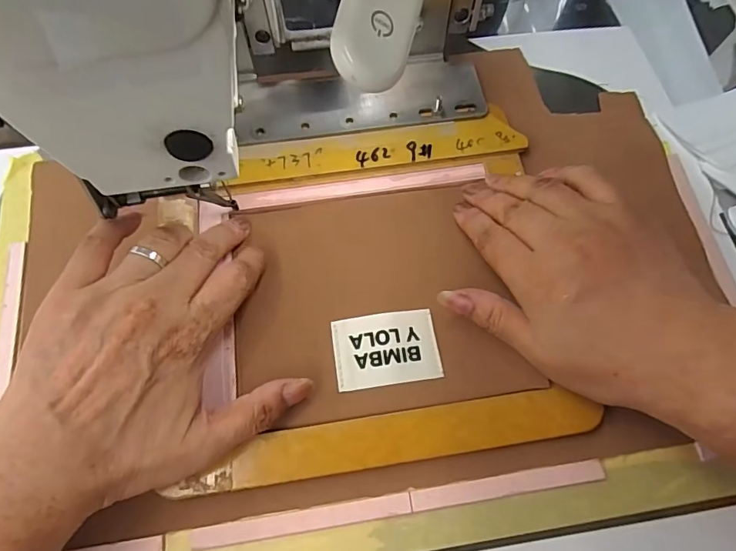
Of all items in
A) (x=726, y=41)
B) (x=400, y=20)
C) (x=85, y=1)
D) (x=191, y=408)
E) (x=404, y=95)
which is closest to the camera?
(x=85, y=1)

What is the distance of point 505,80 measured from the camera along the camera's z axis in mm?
340

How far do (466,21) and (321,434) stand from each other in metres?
0.280

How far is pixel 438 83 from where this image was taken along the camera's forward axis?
0.324 m

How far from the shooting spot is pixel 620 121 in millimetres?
328

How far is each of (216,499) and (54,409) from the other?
87mm

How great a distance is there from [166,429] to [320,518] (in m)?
0.088

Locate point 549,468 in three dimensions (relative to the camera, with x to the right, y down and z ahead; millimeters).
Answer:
(94, 100, 240)

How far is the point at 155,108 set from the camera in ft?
0.572

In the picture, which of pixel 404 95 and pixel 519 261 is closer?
pixel 519 261

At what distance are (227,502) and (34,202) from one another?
0.235 metres

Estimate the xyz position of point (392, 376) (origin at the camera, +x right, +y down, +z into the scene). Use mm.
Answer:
(14, 57, 261)

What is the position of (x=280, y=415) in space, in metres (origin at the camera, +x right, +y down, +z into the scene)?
(-0.045, 0.072, 0.240)

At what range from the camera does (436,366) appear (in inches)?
10.36

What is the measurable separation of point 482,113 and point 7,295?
1.049ft

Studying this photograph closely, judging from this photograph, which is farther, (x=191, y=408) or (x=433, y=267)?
(x=433, y=267)

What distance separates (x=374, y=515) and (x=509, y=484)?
0.070 meters

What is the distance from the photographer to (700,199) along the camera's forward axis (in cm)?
30.5

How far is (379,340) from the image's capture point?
268 mm

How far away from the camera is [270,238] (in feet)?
0.968

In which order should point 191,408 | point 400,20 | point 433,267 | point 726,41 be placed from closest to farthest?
1. point 400,20
2. point 191,408
3. point 433,267
4. point 726,41

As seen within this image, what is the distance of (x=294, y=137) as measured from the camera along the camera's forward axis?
310mm

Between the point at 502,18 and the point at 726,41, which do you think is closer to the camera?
the point at 726,41
